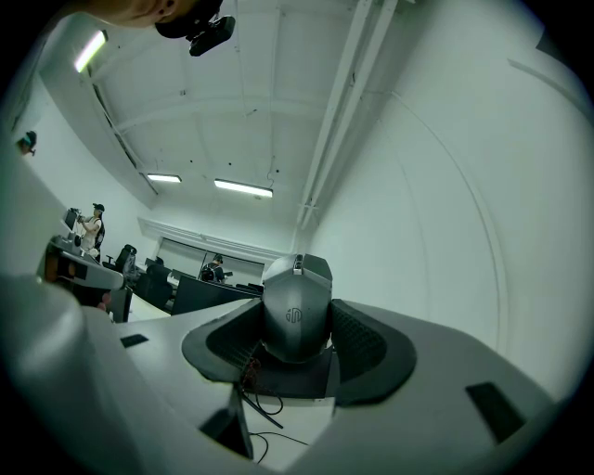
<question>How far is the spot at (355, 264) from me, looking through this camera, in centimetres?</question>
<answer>117.2 centimetres</answer>
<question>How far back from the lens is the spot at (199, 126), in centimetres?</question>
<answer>187.4 centimetres</answer>
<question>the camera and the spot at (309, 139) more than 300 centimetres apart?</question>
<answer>No</answer>
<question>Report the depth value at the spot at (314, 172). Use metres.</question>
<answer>1.888 metres</answer>
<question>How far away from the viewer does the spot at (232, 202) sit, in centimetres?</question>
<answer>384.1 centimetres</answer>
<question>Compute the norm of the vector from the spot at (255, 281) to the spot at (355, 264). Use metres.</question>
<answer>3.145 metres</answer>
